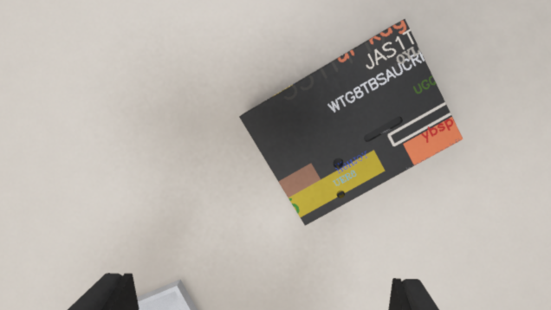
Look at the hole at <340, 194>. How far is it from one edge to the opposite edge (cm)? 0.6
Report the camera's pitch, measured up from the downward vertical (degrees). 10
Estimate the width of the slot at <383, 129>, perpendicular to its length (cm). 0.5
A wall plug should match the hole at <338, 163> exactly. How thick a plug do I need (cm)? 0.8
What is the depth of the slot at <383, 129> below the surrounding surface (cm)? 0.5
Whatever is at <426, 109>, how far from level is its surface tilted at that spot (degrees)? 0
